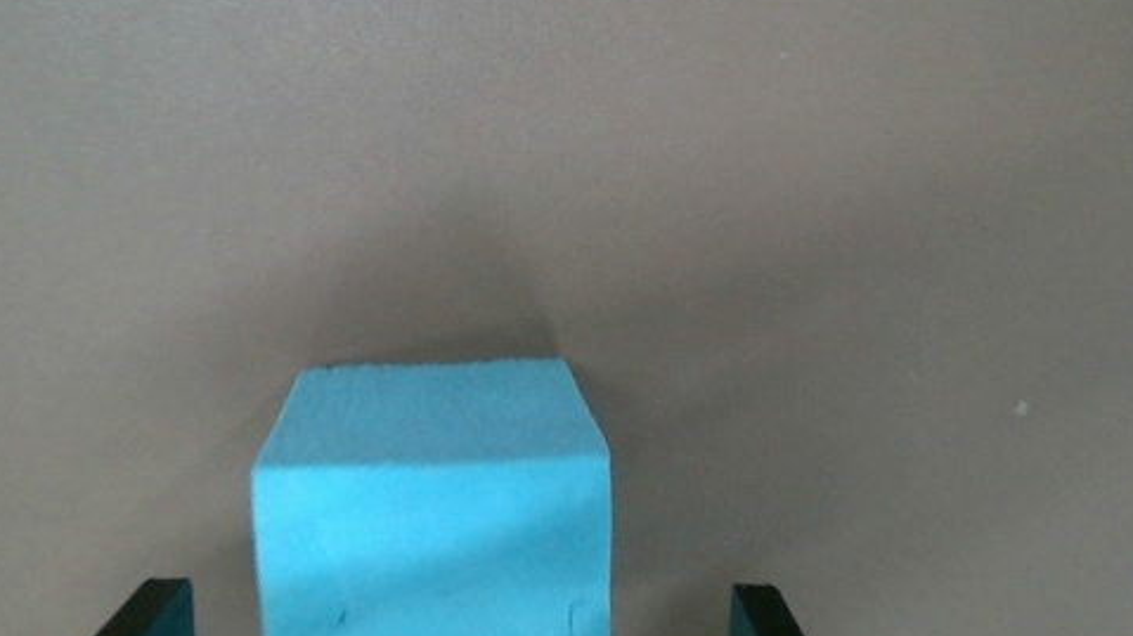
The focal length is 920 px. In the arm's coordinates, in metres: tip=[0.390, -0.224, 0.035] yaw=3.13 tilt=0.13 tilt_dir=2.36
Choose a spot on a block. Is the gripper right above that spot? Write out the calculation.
Block: at (434, 604)
Where the gripper would land: (465, 604)
Error right in the image: about -0.005 m
Error up in the image: about 0.007 m
Image right, in the arm's axes = (cos(yaw), sin(yaw)) = (cos(3.13), sin(3.13)) = (-1.000, 0.012)
Image up, in the arm's axes = (-sin(yaw), cos(yaw)) = (-0.012, -1.000)
Move = error right * image right + error up * image up = -0.005 * (-1.000, 0.012) + 0.007 * (-0.012, -1.000) = (0.005, -0.007) m
Target = tip + move = (0.390, -0.224) + (0.005, -0.007) = (0.395, -0.231) m
Length of the move = sqrt(0.005^2 + (-0.007)^2) = 0.009 m
Lined up (within 0.02 m)? 0.009 < 0.02, so yes
